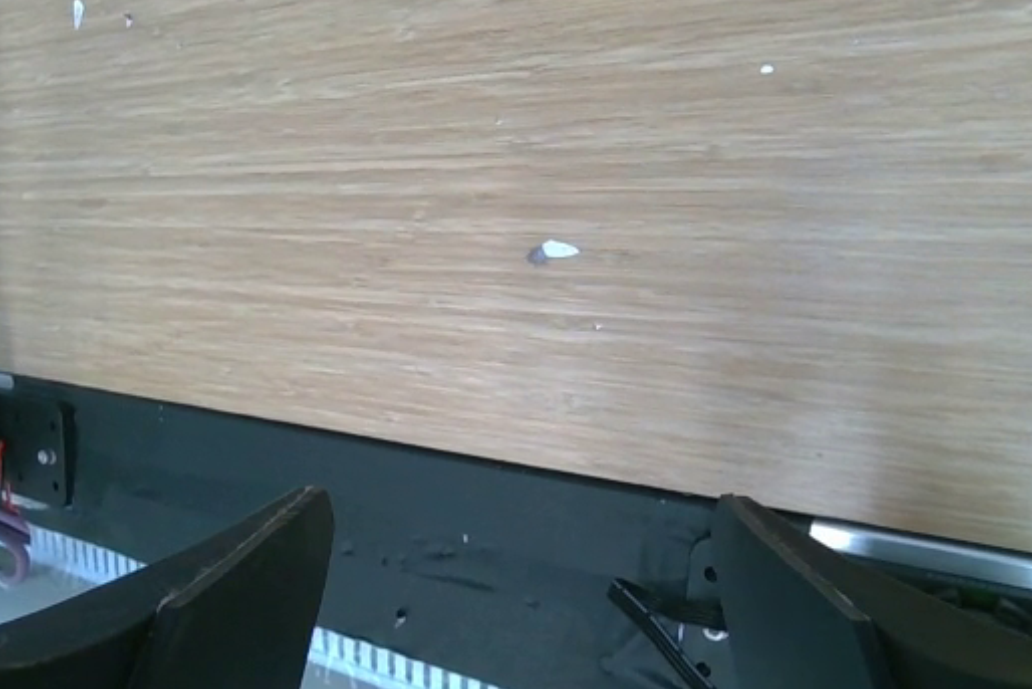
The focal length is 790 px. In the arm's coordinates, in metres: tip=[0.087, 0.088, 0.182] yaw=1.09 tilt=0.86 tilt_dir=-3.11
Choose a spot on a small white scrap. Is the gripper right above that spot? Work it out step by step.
Small white scrap: pixel (557, 252)
Going straight down, the gripper lands at: (749, 393)
Error right in the picture ≈ -0.082 m
Error up in the picture ≈ 0.053 m
Picture right, in the arm's axes = (cos(yaw), sin(yaw)) = (cos(1.09), sin(1.09)) = (0.462, 0.887)
Picture up, in the arm's axes = (-sin(yaw), cos(yaw)) = (-0.887, 0.462)
Move = error right · picture right + error up · picture up = -0.082 · (0.462, 0.887) + 0.053 · (-0.887, 0.462) = (-0.085, -0.048) m
New position = tip + move = (0.087, 0.088) + (-0.085, -0.048) = (0.002, 0.040) m
Length of the move = √((-0.085)² + (-0.048)²) = 0.098 m
Lined up (within 0.02 m)? 0.098 ≥ 0.02, so no
